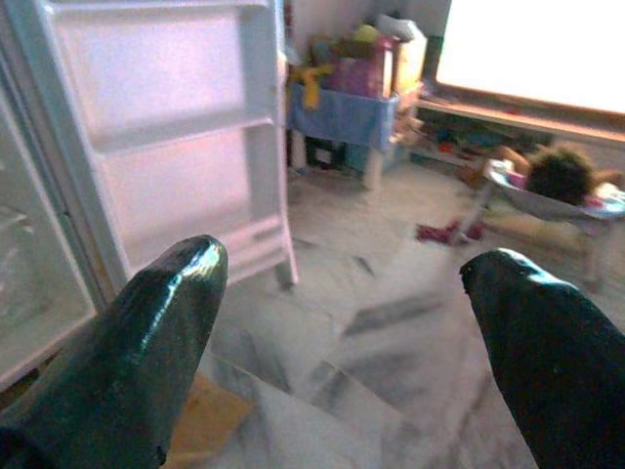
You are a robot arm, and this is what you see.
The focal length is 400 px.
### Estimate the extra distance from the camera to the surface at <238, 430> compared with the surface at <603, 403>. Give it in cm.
About 79.9 centimeters further away.

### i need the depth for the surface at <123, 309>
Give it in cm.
Roughly 6.7 centimeters from the viewpoint.

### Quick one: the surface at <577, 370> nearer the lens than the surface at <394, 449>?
Yep.

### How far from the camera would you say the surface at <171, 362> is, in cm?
Maybe 7.2 centimeters.

